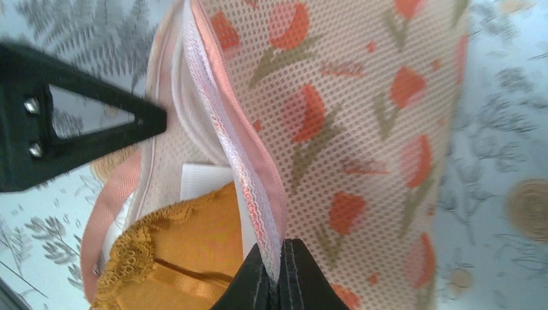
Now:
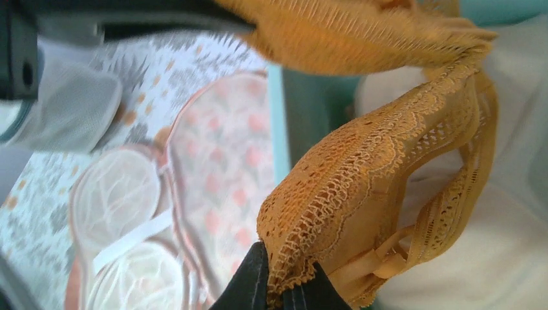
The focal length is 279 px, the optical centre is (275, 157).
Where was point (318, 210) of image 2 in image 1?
moved
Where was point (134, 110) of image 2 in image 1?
out of view
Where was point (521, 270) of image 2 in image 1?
out of view
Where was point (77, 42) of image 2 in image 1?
moved
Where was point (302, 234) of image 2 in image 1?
moved
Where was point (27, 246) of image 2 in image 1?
out of view
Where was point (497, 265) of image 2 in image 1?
out of view
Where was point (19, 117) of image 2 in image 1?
out of view
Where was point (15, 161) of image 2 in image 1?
out of view
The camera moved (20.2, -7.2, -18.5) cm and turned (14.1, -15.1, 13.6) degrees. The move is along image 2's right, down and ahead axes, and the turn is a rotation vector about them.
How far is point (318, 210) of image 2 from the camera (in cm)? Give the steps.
In image 1: it moved, so can't triangulate
Depth ≈ 8.2 cm
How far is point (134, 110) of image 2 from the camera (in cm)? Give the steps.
In image 1: out of view, so can't triangulate
Depth ≈ 48.8 cm
